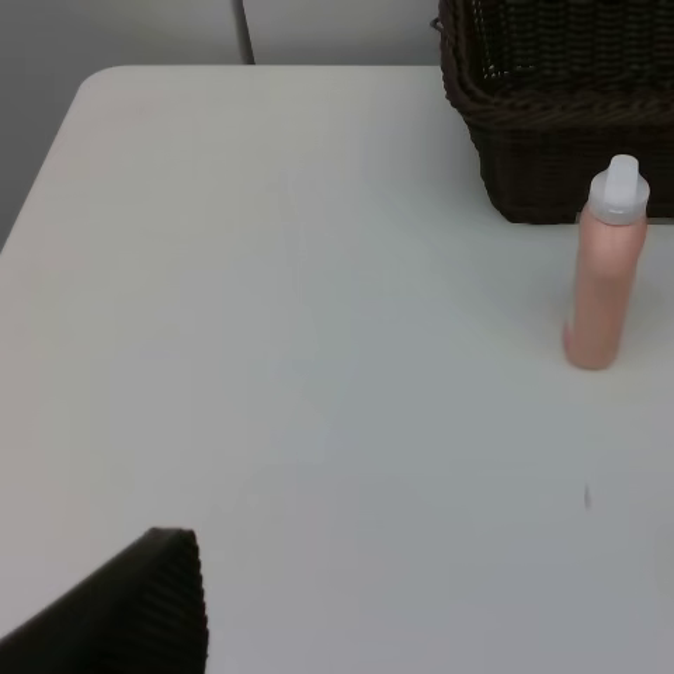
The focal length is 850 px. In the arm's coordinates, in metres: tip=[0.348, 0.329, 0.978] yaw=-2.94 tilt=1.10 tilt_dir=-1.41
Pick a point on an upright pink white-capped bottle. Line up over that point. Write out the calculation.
Upright pink white-capped bottle: at (604, 274)
Going straight down, the gripper lands: below the image
Offset right in the image: about 0.082 m
Offset up in the image: about 0.232 m
Image right, in the arm's axes = (cos(yaw), sin(yaw)) = (cos(-2.94), sin(-2.94)) = (-0.980, -0.200)
Image up, in the arm's axes = (-sin(yaw), cos(yaw)) = (0.200, -0.980)
Move = offset right * image right + offset up * image up = 0.082 * (-0.980, -0.200) + 0.232 * (0.200, -0.980) = (-0.034, -0.244) m
Goal = tip + move = (0.348, 0.329) + (-0.034, -0.244) = (0.314, 0.085) m
Distance to move = sqrt((-0.034)^2 + (-0.244)^2) = 0.246 m
Already lined up (within 0.02 m)? 0.246 >= 0.02, so no
